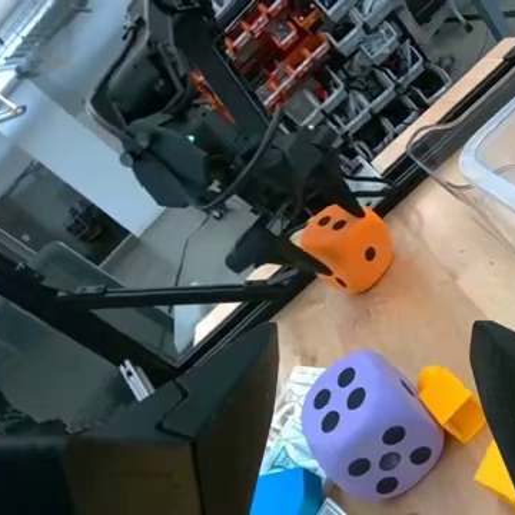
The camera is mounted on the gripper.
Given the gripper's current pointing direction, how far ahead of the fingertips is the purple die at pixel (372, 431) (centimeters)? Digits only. 15.5
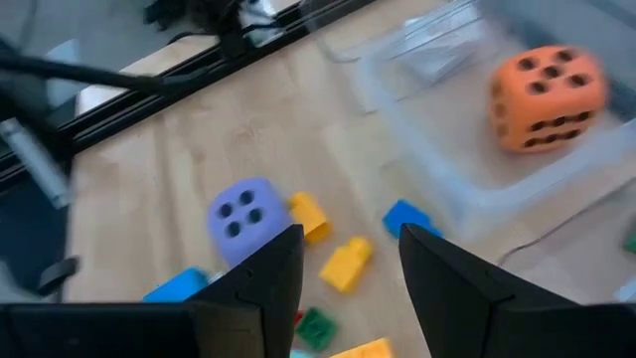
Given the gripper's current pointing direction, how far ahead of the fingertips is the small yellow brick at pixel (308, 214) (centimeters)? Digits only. 22.8
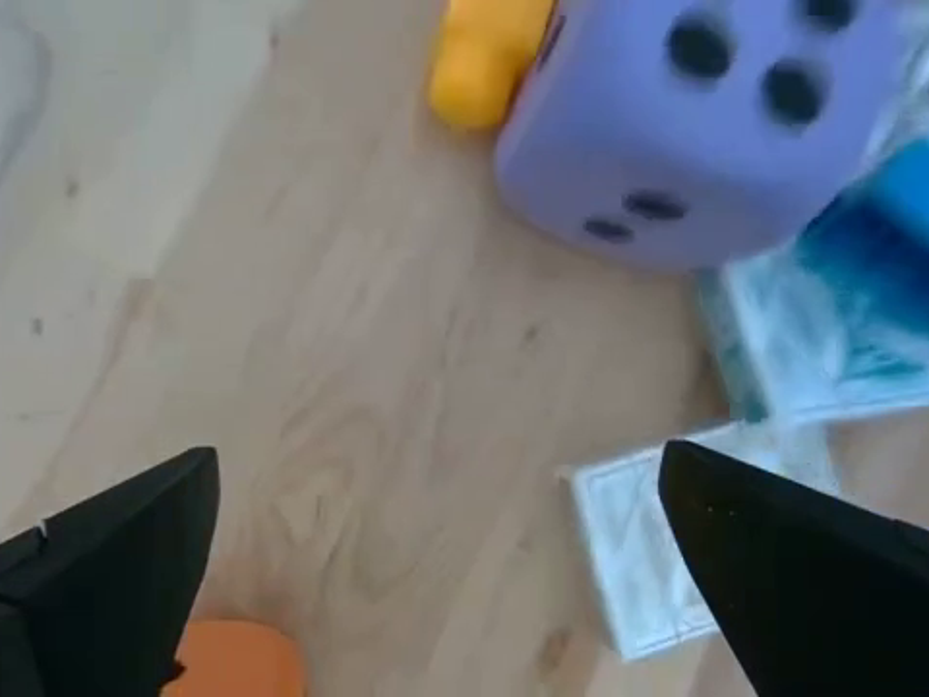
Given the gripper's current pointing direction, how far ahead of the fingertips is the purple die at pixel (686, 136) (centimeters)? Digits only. 5.6
